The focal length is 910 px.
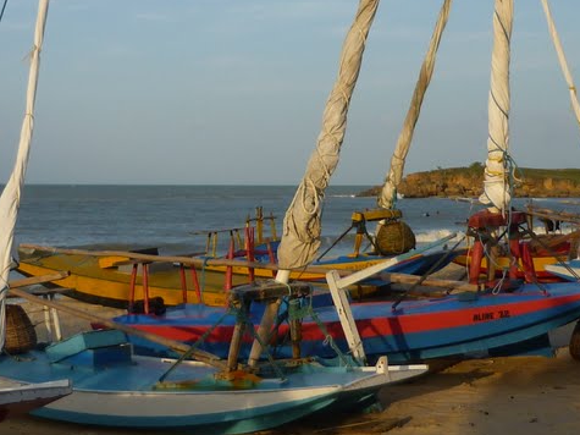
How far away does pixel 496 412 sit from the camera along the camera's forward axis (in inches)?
439

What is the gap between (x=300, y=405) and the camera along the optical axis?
9.51 m

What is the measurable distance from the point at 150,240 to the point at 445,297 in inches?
1717

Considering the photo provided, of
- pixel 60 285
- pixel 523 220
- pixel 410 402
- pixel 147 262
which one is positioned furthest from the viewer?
pixel 60 285

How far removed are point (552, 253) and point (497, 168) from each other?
13.0m

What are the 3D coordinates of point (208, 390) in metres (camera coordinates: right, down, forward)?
(-0.88, 1.82, 9.81)

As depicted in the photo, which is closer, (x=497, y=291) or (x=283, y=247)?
(x=283, y=247)

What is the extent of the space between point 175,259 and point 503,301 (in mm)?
4581

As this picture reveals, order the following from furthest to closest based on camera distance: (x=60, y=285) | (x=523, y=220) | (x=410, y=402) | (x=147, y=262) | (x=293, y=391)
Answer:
(x=60, y=285), (x=523, y=220), (x=147, y=262), (x=410, y=402), (x=293, y=391)

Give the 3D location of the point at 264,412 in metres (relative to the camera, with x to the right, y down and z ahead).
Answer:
(-0.27, 2.01, 9.65)

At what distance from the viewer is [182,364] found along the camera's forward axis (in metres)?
11.5

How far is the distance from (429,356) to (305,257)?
293cm

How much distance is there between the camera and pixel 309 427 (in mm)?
10481

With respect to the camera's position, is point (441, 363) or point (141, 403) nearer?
point (141, 403)

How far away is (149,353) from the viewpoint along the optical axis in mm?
13482

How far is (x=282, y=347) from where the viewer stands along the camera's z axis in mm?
13042

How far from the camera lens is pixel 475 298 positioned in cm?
1295

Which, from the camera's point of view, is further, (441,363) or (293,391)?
(441,363)

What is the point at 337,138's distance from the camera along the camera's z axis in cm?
1087

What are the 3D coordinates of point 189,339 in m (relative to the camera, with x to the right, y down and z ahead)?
(-1.47, 1.76, 13.42)

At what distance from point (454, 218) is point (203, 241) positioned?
3167 centimetres

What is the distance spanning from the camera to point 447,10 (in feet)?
60.2

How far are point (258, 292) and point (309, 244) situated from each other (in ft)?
2.65
